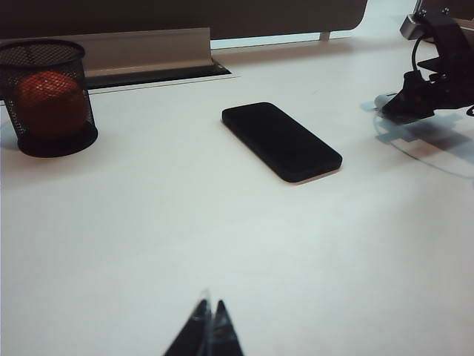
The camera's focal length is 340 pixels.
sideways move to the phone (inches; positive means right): 2.4
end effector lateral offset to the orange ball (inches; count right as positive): -7.2
